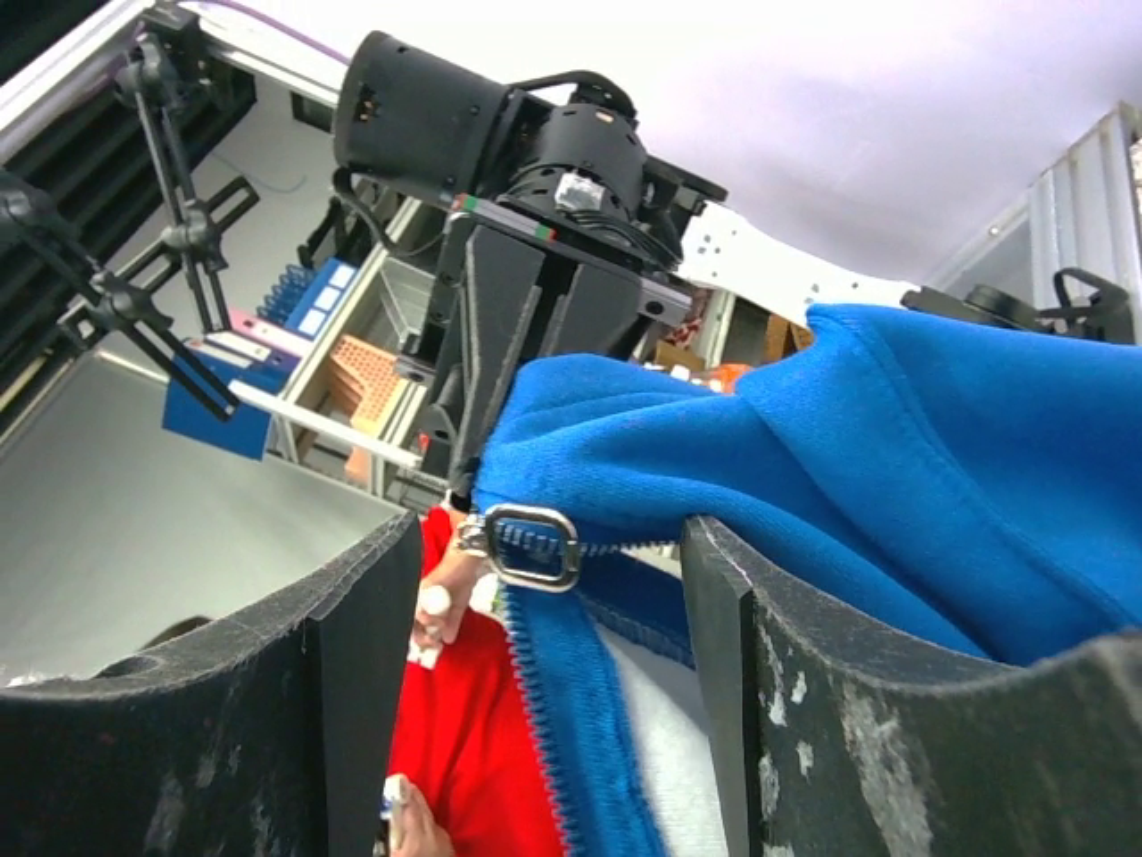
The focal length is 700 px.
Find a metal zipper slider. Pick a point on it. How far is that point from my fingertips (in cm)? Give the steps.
Where the fingertips would meet: at (549, 525), depth: about 14.9 cm
Metal zipper slider: at (482, 531), depth: about 15.0 cm
Ahead = object depth - fingertip depth = 15.0 - 14.9 = 0.1 cm
Right of the fingertips: about -1.4 cm
Down from the fingertips: about 0.1 cm
Total distance = sqrt(ahead^2 + right^2 + down^2) = sqrt(0.1^2 + (-1.4)^2 + 0.1^2) = 1.4 cm
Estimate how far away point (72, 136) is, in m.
2.52
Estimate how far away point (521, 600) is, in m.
0.15
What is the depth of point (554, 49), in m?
0.68
